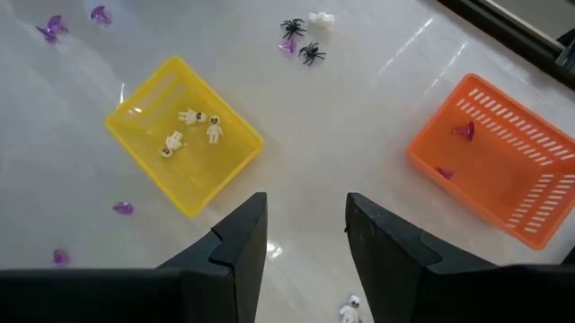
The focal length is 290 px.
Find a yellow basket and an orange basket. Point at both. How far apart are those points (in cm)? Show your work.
Yellow basket: pixel (184, 135), depth ≈ 36.7 cm
Orange basket: pixel (494, 170), depth ≈ 33.6 cm
Difference in the image plane ≈ 37.2 cm
Depth difference = 36.7 − 33.6 = 3.1 cm
Total distance = √(difference in the image plane² + depth difference²) = √(37.2² + 3.1²) = 37.3 cm
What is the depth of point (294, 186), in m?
0.352
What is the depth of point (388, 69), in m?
0.367
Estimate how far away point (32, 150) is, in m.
0.385
